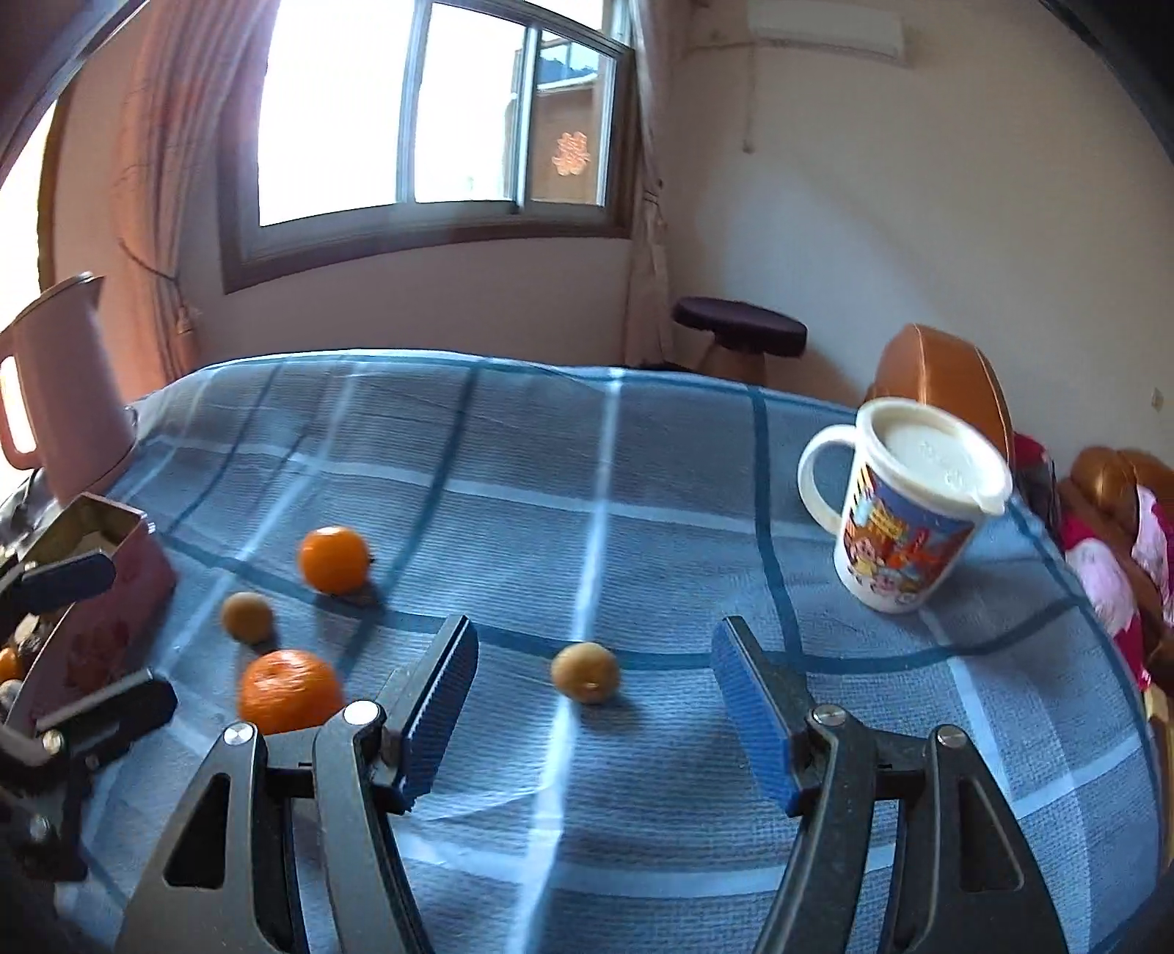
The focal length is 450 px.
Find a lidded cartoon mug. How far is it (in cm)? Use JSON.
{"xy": [902, 514], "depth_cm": 17.8}
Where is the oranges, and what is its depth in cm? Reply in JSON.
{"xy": [289, 691], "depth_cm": 12.5}
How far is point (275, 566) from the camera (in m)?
0.210
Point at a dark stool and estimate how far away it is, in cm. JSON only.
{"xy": [740, 331], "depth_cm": 167.3}
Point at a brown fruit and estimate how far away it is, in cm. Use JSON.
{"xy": [585, 672], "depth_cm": 16.6}
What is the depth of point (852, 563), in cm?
22.4
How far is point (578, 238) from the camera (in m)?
1.697
